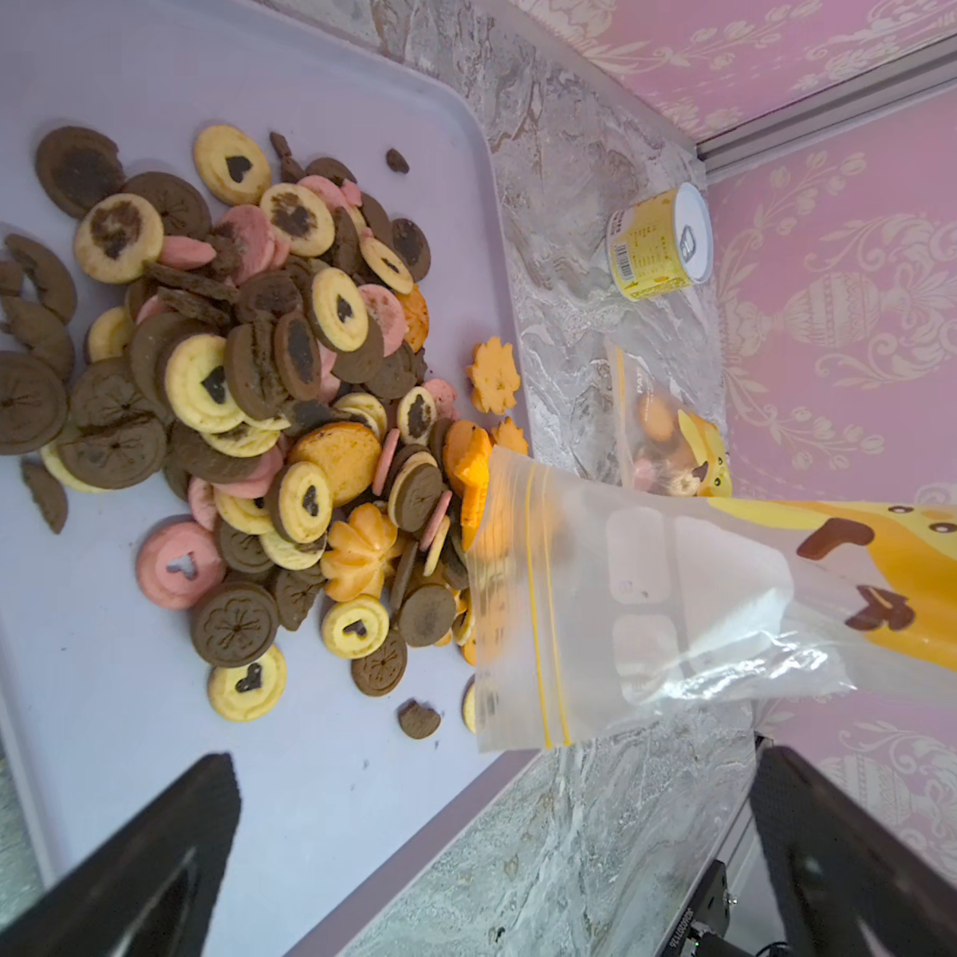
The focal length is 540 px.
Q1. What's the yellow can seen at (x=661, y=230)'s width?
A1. 9.3 centimeters

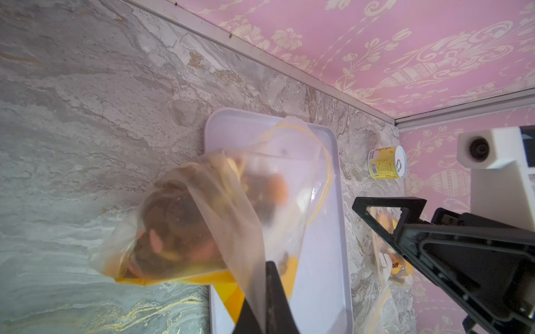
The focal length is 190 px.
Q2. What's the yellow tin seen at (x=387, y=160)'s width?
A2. 9.4 centimeters

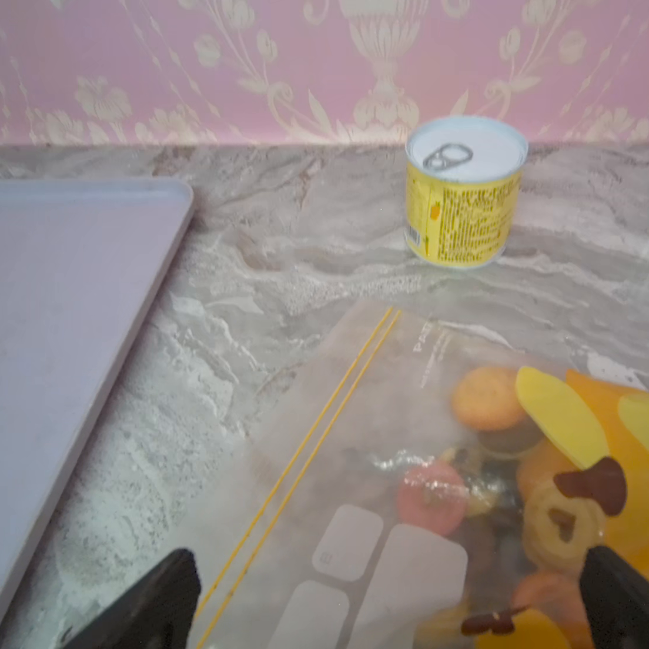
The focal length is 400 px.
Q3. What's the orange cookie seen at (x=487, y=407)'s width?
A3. 3.2 centimeters

